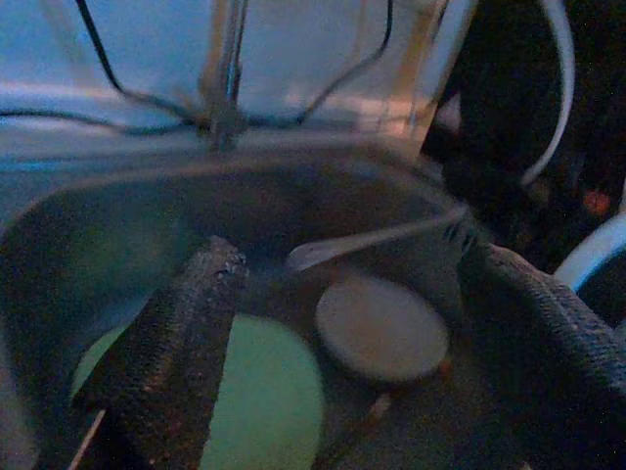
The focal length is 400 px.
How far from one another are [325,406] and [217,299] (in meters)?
0.363

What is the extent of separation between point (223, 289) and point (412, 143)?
1.914 ft

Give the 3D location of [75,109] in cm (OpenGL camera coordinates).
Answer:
(-22.6, 12.0, -37.4)

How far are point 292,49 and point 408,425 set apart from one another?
0.459m

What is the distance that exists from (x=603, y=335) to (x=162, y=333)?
2.82 inches

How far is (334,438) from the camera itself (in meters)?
0.378

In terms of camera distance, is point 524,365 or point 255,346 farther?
point 255,346

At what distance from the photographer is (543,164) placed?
0.466m

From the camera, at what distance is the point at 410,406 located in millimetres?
424

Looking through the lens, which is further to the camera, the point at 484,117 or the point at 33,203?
the point at 484,117

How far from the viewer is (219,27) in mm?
423

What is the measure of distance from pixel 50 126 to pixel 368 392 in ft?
1.347

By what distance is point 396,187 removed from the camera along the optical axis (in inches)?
20.99

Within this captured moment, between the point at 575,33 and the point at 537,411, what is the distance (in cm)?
51.0

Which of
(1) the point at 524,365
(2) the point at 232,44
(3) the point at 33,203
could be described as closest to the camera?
(1) the point at 524,365

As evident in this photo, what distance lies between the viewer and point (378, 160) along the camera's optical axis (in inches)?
21.68

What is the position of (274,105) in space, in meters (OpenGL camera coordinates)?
(-0.054, 0.176, -0.532)

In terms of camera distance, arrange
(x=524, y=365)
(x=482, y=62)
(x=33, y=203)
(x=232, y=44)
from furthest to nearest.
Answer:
(x=482, y=62)
(x=232, y=44)
(x=33, y=203)
(x=524, y=365)

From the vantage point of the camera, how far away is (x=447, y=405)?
0.432 metres

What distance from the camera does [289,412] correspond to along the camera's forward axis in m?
0.378

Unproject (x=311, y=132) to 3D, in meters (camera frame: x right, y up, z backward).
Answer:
(-0.005, 0.145, -0.555)

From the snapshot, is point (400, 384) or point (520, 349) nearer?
point (520, 349)

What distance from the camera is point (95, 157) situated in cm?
35.8
